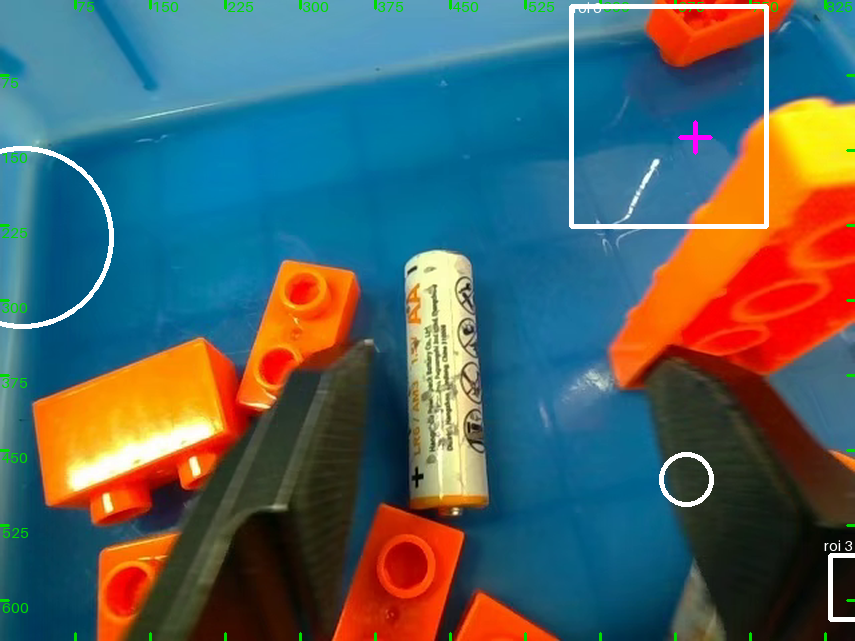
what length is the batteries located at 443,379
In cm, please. 5.3
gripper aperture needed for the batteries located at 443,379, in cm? 1.4
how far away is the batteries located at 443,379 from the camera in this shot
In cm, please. 10.5
